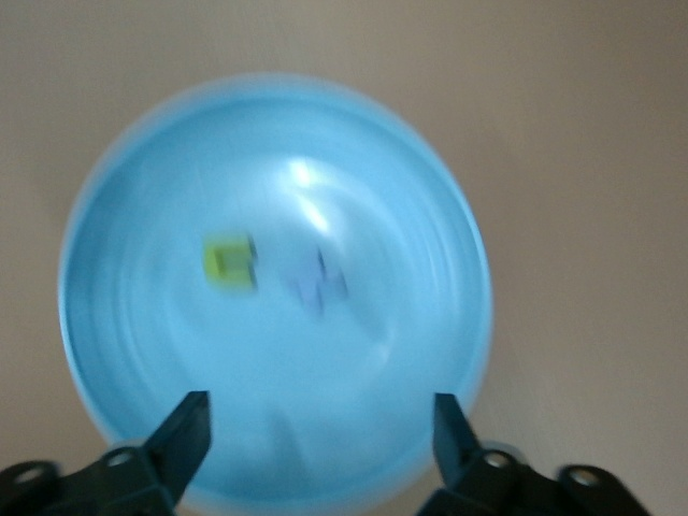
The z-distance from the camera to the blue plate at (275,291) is 20.8 cm.
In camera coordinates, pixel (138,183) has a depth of 19.9 cm.
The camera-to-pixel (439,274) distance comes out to 19.8 cm.
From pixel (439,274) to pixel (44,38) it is 23.7 cm.
